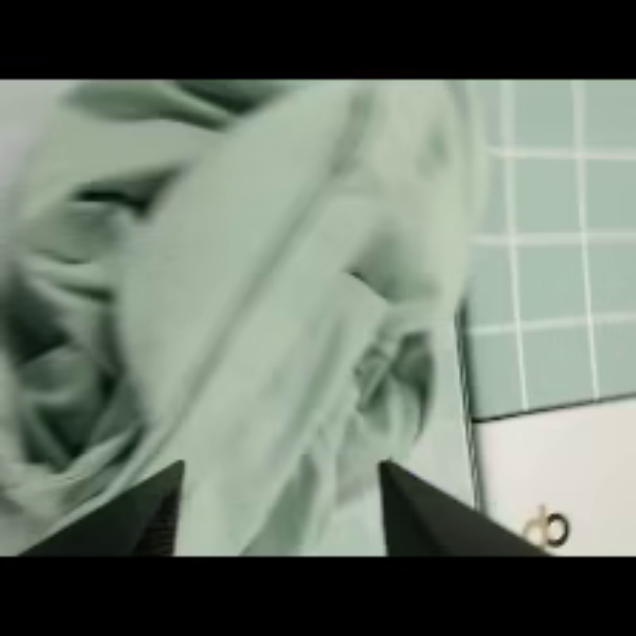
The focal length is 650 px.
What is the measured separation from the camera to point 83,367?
278 millimetres

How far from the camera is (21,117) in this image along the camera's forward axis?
0.29 meters

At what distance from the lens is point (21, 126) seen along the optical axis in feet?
0.96

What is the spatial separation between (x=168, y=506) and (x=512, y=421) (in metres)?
0.26

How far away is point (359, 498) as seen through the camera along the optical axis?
341mm

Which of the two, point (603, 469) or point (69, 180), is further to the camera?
point (603, 469)

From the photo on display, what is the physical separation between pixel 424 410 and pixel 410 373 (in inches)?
0.86

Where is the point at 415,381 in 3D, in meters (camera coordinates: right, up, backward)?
(0.073, -0.015, -0.341)

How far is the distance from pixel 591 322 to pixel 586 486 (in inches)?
3.94

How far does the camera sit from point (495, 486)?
0.37 metres

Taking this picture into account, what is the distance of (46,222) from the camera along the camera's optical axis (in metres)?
0.29

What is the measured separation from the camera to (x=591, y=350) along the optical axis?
15.65 inches

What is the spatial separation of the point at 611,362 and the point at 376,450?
174 millimetres

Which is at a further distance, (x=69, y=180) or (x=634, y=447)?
(x=634, y=447)

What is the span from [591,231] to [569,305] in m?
0.05

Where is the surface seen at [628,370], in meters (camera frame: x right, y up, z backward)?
(0.220, -0.011, -0.407)

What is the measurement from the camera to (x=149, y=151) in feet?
0.98

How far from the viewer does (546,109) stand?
391 millimetres

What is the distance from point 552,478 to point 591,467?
0.099 feet

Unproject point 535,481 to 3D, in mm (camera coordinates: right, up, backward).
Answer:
(152, -75, -382)
